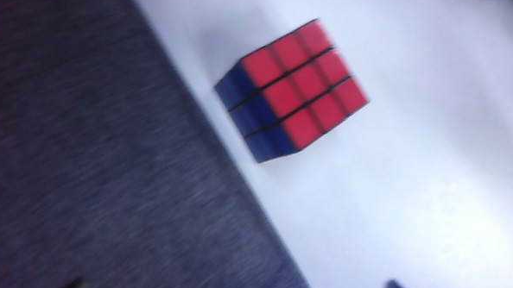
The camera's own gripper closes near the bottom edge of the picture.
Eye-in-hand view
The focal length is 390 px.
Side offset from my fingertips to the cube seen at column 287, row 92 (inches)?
right: 0.6

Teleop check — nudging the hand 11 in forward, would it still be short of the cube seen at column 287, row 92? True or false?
false

